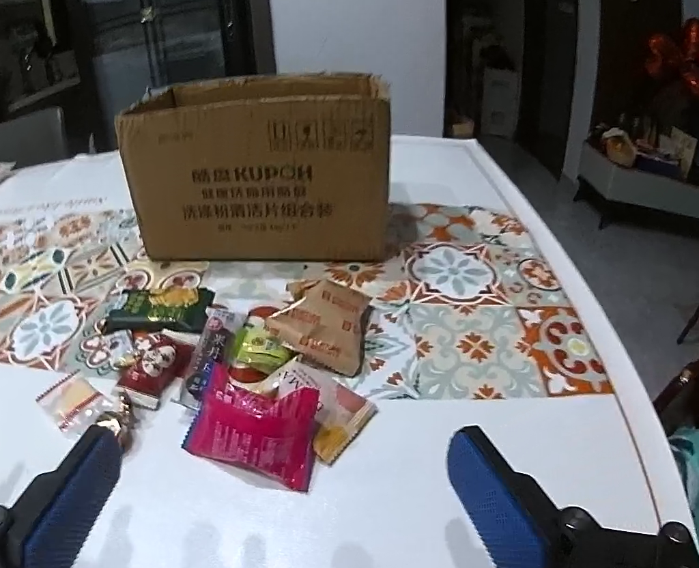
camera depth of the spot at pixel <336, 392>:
24.5cm
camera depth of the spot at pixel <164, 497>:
19.7cm
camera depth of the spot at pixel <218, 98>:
41.9cm
